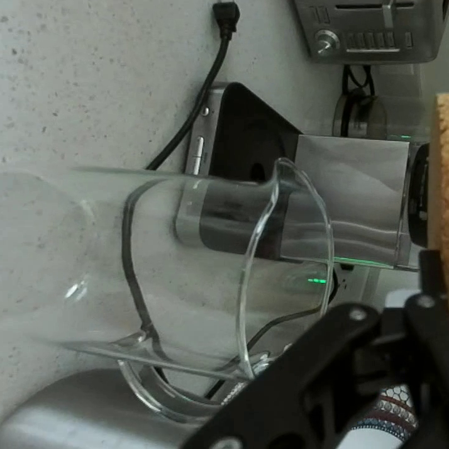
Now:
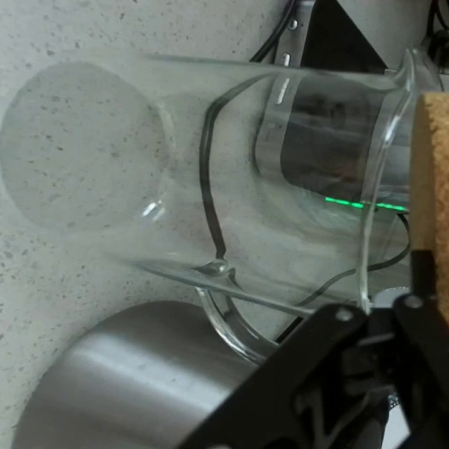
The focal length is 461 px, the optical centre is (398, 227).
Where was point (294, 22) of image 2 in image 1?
[206, 110]
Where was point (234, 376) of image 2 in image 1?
[158, 432]
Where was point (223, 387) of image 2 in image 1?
[148, 442]
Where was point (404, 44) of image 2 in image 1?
[317, 107]
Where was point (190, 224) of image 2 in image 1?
[114, 299]
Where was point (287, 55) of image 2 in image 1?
[200, 138]
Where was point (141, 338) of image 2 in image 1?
[71, 407]
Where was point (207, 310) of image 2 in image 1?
[127, 377]
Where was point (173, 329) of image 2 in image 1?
[101, 395]
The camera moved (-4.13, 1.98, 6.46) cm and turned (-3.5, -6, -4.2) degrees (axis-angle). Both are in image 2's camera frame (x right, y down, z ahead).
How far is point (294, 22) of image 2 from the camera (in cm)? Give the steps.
Same point in image 1: (206, 110)
Lens distortion: small
With the camera's turn undone = (206, 110) rotated by (3.5, 6, 4.2) degrees = (267, 72)
Parallax in y = 72 - 22 = 50 px
Pixels from centre = 72 - 227 = -155 px
Depth = (focal length · move down - pixels from centre · move ahead) / parallax = (461 · 1.98 - (-155) · 6.46) / 50 = (912.78 - (-1001.3)) / 50 = 1914.08 / 50 = 38.3 cm
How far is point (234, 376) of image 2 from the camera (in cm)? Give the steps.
Same point in image 1: (158, 432)
Lens distortion: small
With the camera's turn undone = (158, 432) rotated by (3.5, 6, 4.2) degrees = (209, 375)
Parallax in x = 209 - 234 = -25 px
Pixels from centre = 209 - 398 = -189 px
Depth = (focal length · move right - pixels from centre · move ahead) / parallax = (461 · (-4.13) - (-189) · 6.46) / (-25) = (-1903.93 - (-1220.94)) / (-25) = -682.99 / (-25) = 27.3 cm
